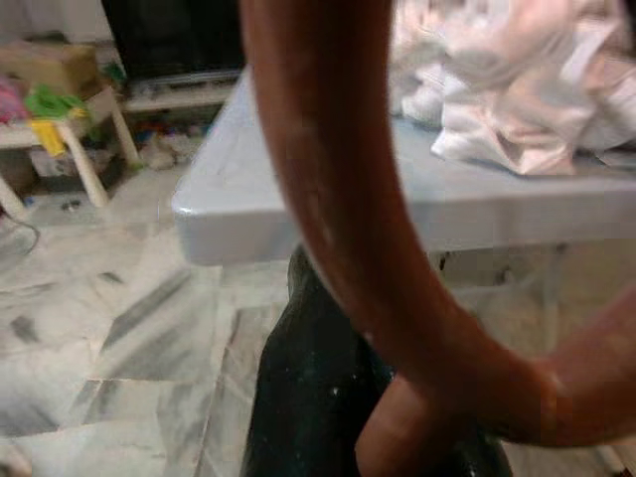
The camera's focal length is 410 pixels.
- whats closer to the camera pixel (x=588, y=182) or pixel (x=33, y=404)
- pixel (x=588, y=182)
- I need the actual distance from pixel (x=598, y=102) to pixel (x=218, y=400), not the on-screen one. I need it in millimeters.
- 937 millimeters
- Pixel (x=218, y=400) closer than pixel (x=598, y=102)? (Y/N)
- N
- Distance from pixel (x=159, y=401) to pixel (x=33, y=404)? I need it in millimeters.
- 309 millimeters
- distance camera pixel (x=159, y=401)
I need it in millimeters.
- 950 millimeters
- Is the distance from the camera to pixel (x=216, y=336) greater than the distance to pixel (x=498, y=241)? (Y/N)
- Y
